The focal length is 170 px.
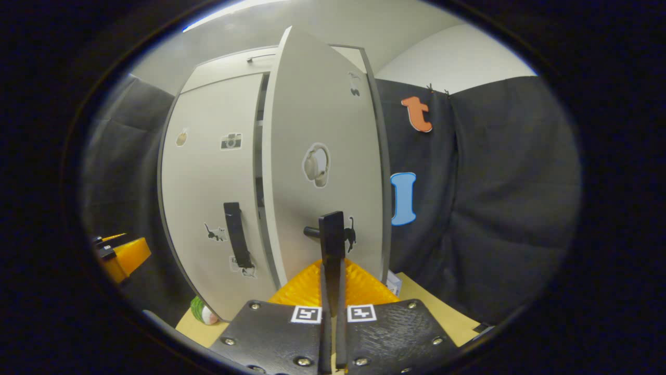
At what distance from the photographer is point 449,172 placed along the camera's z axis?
34.70 inches

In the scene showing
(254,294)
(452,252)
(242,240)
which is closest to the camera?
(242,240)

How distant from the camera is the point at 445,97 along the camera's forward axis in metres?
0.852

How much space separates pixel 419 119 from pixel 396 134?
0.744ft

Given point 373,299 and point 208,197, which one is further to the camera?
point 208,197

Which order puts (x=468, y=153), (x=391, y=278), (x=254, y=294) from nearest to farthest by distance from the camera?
1. (x=254, y=294)
2. (x=391, y=278)
3. (x=468, y=153)

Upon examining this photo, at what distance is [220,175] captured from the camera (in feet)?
0.868

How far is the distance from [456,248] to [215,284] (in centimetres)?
130.5

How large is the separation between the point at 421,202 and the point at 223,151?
978mm

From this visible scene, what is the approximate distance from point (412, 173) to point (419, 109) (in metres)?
0.483

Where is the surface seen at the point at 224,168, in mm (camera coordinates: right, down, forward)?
(-207, -49, 266)

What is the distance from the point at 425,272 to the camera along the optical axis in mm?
1068

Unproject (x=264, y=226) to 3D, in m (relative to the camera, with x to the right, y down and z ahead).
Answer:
(-0.131, 0.075, 0.290)

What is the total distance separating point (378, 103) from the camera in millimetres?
325

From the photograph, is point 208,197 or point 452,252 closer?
point 208,197

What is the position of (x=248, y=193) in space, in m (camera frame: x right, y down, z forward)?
(-0.155, 0.004, 0.277)

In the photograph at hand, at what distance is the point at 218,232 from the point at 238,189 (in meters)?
0.108

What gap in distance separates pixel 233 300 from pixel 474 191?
1.240 meters

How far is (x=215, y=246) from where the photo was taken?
10.29 inches

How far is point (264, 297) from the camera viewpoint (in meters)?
0.294

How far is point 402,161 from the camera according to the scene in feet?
2.791

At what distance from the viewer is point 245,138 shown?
0.900 feet

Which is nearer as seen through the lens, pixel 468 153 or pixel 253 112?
pixel 253 112
